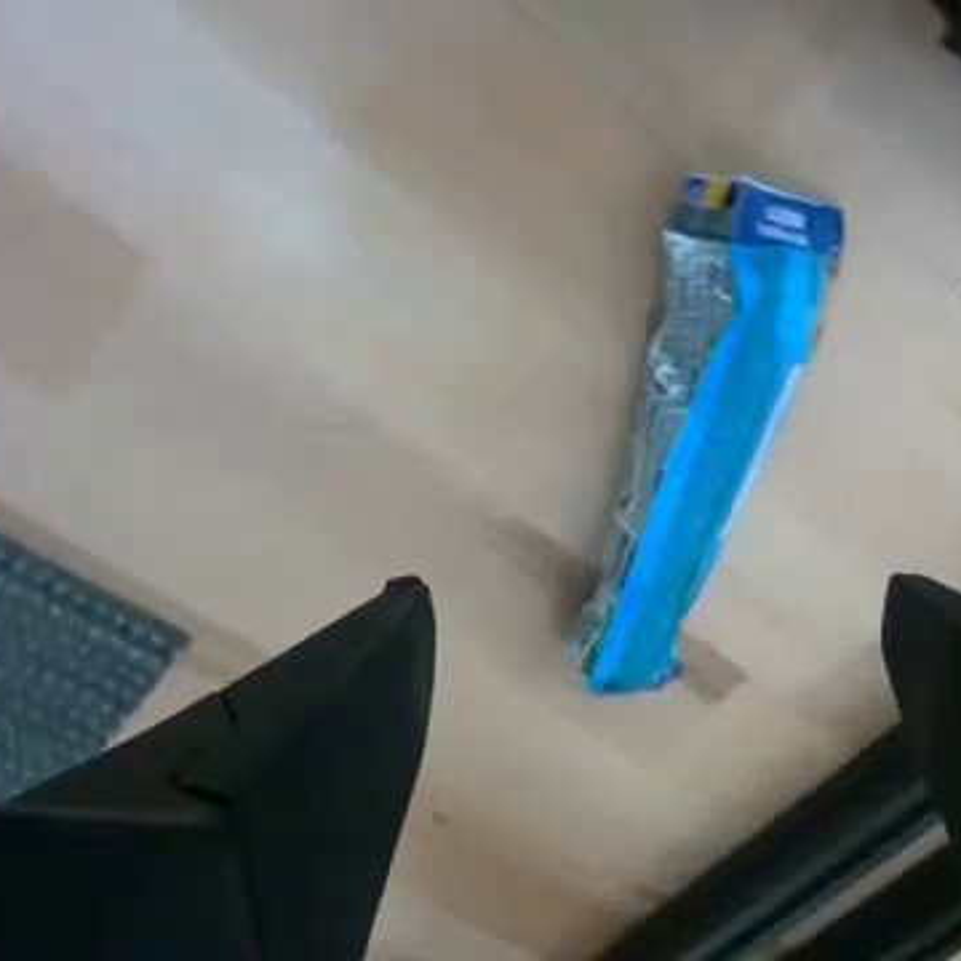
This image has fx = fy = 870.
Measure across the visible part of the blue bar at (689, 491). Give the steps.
Actual size ≈ 12.1 cm
Edges: (639, 693), (766, 185)
Size in the image = sqrt((766 - 639)^2 + (693 - 185)^2) = 524 px
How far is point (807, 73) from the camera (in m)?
0.17
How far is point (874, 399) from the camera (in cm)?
20.6
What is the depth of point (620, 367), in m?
0.20
